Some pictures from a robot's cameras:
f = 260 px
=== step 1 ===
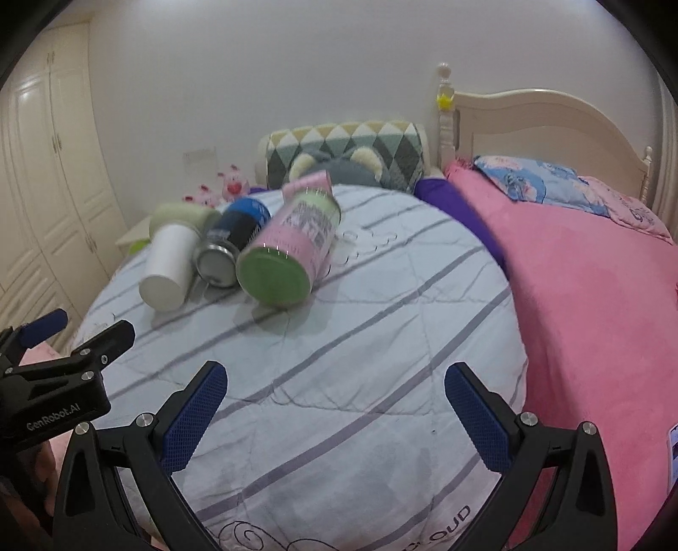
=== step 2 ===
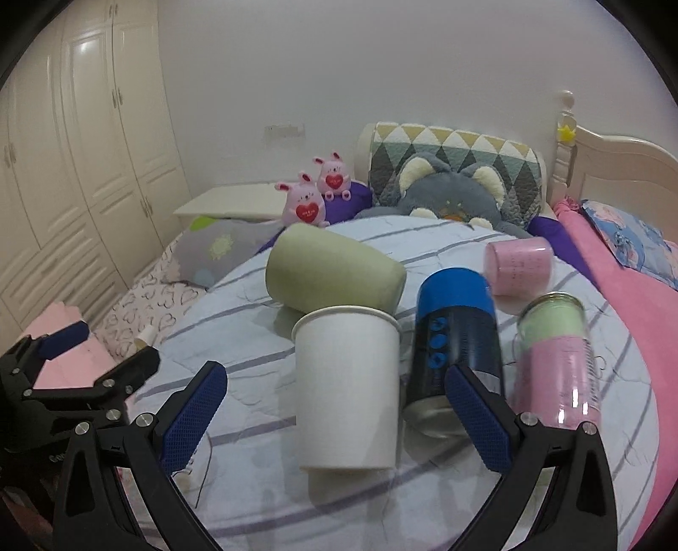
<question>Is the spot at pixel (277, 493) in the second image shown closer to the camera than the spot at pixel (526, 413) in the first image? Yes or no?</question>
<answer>no</answer>
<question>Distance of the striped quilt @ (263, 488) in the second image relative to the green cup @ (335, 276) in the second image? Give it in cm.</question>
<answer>16.0</answer>
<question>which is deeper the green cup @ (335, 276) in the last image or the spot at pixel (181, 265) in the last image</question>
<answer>spot at pixel (181, 265) in the last image</answer>
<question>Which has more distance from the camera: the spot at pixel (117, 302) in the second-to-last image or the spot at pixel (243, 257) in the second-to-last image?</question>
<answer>spot at pixel (117, 302) in the second-to-last image</answer>
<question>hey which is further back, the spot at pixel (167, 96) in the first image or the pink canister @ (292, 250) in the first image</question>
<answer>spot at pixel (167, 96) in the first image</answer>
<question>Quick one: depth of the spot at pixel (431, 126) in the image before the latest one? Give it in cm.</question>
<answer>96.5</answer>
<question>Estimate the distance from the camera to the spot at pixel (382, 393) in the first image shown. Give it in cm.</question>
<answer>15.0</answer>
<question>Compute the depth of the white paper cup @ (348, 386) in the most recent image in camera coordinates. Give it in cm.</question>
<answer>12.5</answer>
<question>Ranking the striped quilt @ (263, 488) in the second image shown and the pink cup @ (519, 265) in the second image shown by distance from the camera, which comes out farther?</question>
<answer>pink cup</answer>
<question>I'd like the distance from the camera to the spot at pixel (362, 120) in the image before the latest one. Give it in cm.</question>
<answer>100.5</answer>
